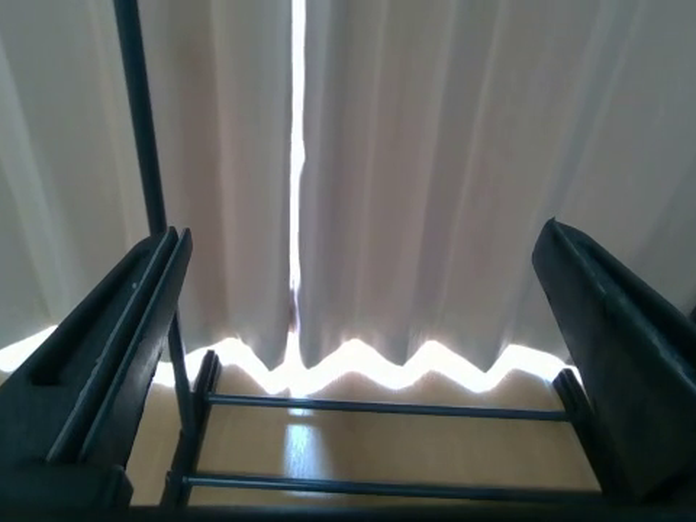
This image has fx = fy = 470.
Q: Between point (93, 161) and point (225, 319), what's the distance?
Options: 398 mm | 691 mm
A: 398 mm
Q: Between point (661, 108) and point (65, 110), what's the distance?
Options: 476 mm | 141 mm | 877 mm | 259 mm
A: 877 mm
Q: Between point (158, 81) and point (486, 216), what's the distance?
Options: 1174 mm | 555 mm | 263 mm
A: 555 mm
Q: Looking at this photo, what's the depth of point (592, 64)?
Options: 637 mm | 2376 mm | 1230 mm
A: 637 mm
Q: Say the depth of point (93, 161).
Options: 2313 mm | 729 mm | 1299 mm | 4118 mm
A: 729 mm
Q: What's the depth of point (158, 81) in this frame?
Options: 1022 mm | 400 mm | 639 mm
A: 639 mm
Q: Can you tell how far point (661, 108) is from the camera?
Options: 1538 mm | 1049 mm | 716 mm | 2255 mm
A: 716 mm
